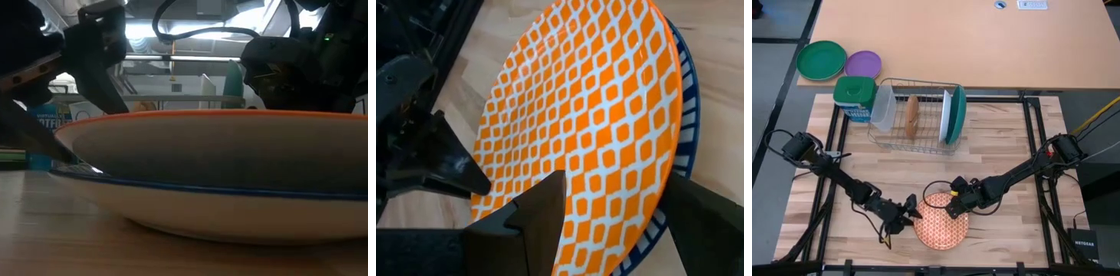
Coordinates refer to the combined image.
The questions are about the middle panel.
Input: Could you estimate how far pixel (466, 88) is from the camera? Use a full sentence.
Output: The range from the camera to pixel (466, 88) is 16.9 inches.
Input: Looking at this photo, what's the depth of pixel (631, 155)? Use a full sentence.
Output: Along the camera's viewing axis, pixel (631, 155) is 5.5 inches out.
Input: I need to know if pixel (615, 62) is closer than 10 inches to the camera.
Output: Yep.
Input: Is the distance from the camera to pixel (610, 249) greater than the distance to pixel (409, 214)?
Output: Nope.
Input: Does pixel (688, 125) appear deeper in the image than pixel (495, 34)?
Output: Nope.
